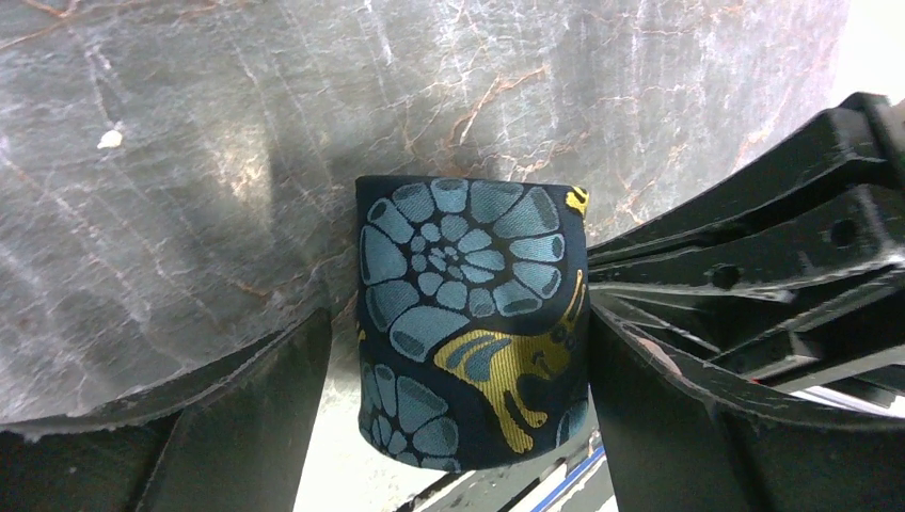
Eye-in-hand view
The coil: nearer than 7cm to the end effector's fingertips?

Yes.

